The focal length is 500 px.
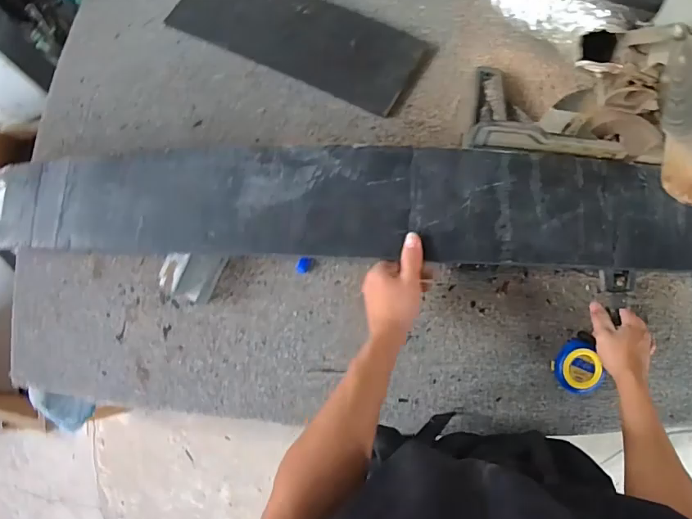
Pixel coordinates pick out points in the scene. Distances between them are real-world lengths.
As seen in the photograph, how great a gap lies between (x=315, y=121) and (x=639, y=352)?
58.6 cm

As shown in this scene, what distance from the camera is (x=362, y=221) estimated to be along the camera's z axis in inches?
25.05

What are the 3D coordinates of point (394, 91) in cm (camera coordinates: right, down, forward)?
(6.7, -26.2, 75.3)

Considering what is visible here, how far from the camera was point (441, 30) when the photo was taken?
2.556 feet

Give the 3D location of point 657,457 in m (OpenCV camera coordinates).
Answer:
(0.333, 0.224, 0.446)

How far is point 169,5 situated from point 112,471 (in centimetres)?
144.6

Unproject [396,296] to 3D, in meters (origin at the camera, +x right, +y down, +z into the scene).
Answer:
(0.058, 0.043, 0.578)

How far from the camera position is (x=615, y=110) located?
626 mm

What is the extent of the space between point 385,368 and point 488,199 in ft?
0.822

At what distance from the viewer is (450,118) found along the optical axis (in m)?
0.742

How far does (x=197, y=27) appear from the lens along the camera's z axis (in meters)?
0.830

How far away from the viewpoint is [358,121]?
759mm

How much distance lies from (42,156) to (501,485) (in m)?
0.951

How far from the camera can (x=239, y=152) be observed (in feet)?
2.249

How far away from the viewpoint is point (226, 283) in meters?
0.749

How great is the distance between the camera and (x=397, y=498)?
13.82 inches

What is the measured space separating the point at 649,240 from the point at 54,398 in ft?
4.243
